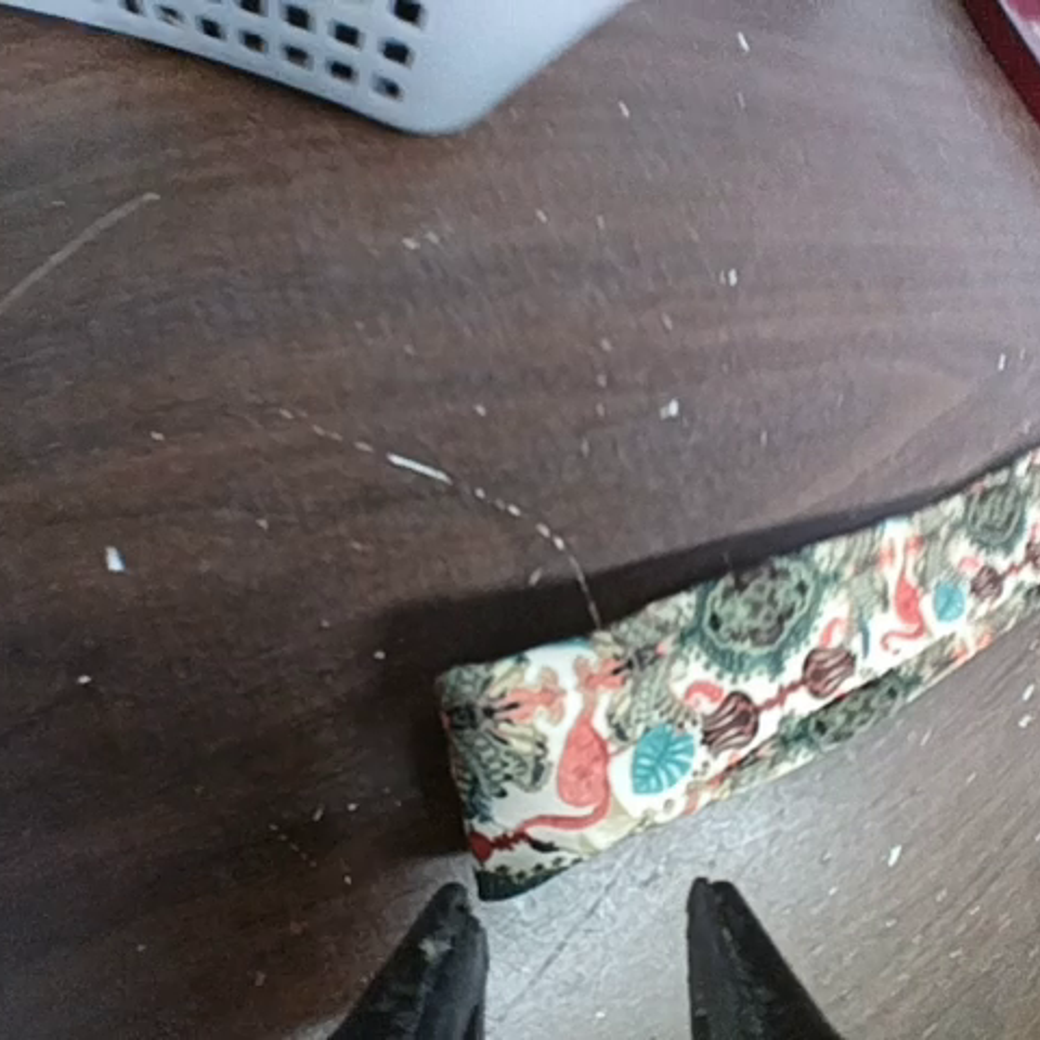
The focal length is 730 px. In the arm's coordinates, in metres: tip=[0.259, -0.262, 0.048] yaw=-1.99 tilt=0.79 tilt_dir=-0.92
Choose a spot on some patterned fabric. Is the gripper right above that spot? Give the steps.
Patterned fabric: at (599, 737)
Going straight down, the gripper lands at: (525, 879)
Gap right in the image ≈ 0.014 m
Gap up in the image ≈ 0.025 m
Image right, in the arm's axes = (cos(yaw), sin(yaw)) = (cos(-1.99), sin(-1.99)) = (-0.407, -0.913)
Image up, in the arm's axes = (-sin(yaw), cos(yaw)) = (0.913, -0.407)
Move = gap right × image right + gap up × image up = 0.014 × (-0.407, -0.913) + 0.025 × (0.913, -0.407) = (0.017, -0.023) m
Goal = tip + move = (0.259, -0.262) + (0.017, -0.023) = (0.276, -0.285) m
Distance to move = √(0.017² + (-0.023)²) = 0.029 m
Lined up (within 0.02 m)? 0.029 ≥ 0.02, so no
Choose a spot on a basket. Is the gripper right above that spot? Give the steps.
Basket: at (421, 66)
Going straight down, the gripper lands at: (525, 879)
Gap right in the image ≈ -0.033 m
Gap up in the image ≈ 0.144 m
Image right, in the arm's axes = (cos(yaw), sin(yaw)) = (cos(-1.99), sin(-1.99)) = (-0.407, -0.913)
Image up, in the arm's axes = (-sin(yaw), cos(yaw)) = (0.913, -0.407)
Move = gap right × image right + gap up × image up = -0.033 × (-0.407, -0.913) + 0.144 × (0.913, -0.407) = (0.145, -0.028) m
Goal = tip + move = (0.259, -0.262) + (0.145, -0.028) = (0.404, -0.290) m
Distance to move = √(0.145² + (-0.028)²) = 0.148 m
Lined up (within 0.02 m)? 0.148 ≥ 0.02, so no
